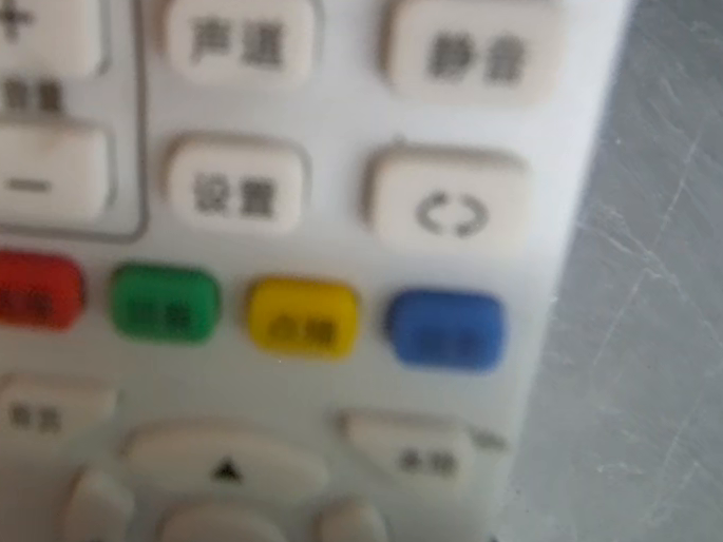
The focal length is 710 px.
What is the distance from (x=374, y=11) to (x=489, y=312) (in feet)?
0.074

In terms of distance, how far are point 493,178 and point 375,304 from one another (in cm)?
1.2

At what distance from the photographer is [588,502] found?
0.809 ft

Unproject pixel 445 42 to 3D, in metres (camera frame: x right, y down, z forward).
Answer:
(0.005, -0.014, 0.046)

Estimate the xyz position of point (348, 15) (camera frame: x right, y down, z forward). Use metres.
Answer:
(-0.001, -0.015, 0.044)

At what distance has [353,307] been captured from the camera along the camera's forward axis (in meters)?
0.054

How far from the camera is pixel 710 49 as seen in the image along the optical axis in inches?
9.03

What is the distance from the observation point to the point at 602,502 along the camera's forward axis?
249 millimetres

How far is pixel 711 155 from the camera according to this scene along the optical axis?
0.239 meters

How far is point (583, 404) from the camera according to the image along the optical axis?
0.237 metres

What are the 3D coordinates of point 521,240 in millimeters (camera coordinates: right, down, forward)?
(11, -2, 54)

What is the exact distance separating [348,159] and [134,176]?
1.5cm

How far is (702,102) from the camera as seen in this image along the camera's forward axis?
0.763 feet

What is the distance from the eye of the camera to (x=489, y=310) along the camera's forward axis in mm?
56

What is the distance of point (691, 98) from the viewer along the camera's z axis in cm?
23.0
